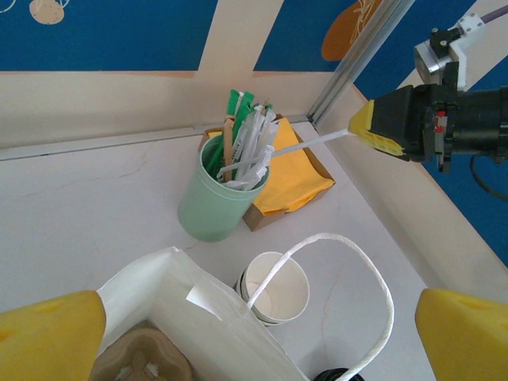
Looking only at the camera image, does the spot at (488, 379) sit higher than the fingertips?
no
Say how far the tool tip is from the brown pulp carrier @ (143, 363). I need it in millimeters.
about 381 mm
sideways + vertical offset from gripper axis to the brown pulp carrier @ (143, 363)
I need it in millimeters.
left: 144 mm, down: 298 mm
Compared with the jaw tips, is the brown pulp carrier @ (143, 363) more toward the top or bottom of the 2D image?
bottom
